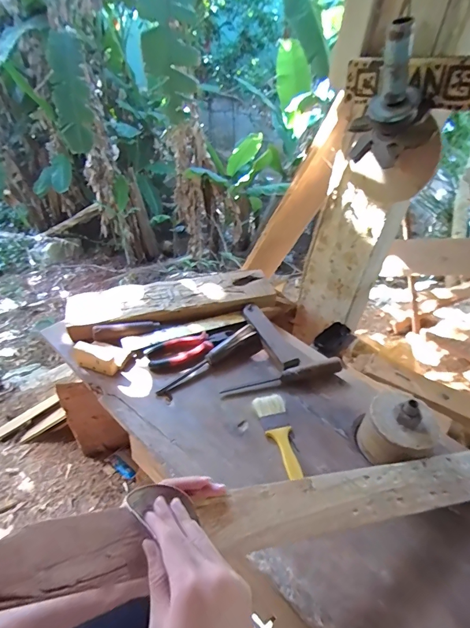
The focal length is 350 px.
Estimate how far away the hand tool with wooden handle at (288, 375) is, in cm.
66.1
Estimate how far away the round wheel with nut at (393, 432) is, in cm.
54.9
